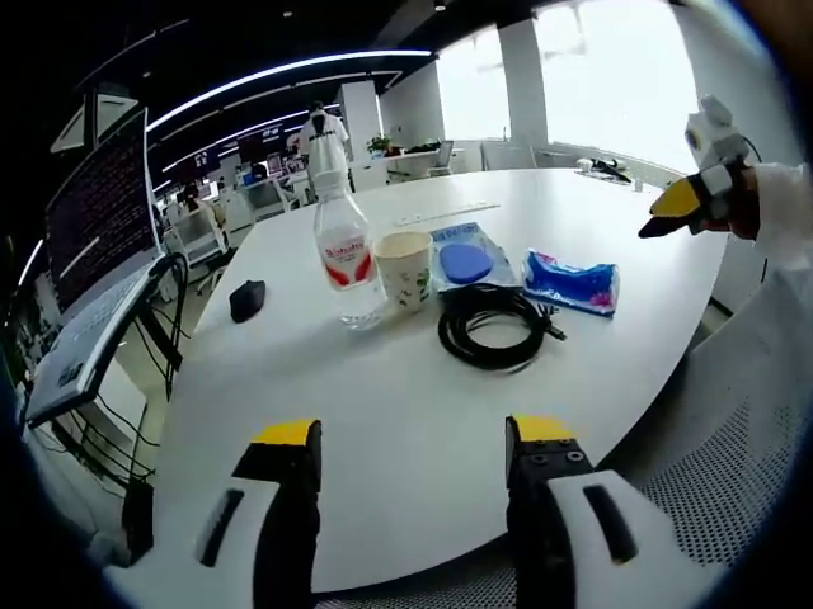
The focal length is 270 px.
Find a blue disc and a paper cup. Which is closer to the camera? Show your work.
Blue disc: at (464, 263), depth: about 38.8 cm
Paper cup: at (402, 269), depth: about 27.7 cm
Comparison: 27.7 < 38.8
Closer to the camera: paper cup
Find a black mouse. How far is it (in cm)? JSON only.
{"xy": [247, 298], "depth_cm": 35.7}
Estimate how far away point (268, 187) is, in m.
2.215
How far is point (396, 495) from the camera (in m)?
0.151
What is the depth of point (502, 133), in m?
2.999
